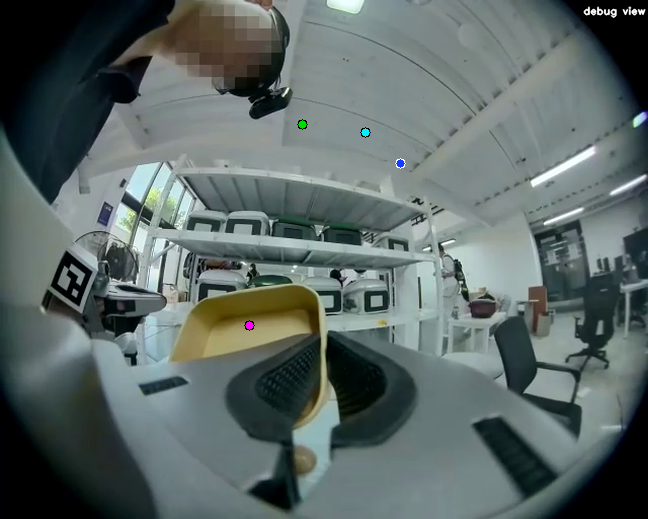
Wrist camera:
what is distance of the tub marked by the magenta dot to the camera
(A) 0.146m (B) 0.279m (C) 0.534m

(A)

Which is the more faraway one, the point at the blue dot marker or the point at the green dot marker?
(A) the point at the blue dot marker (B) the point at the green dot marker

(A)

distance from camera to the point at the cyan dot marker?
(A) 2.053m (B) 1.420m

(B)

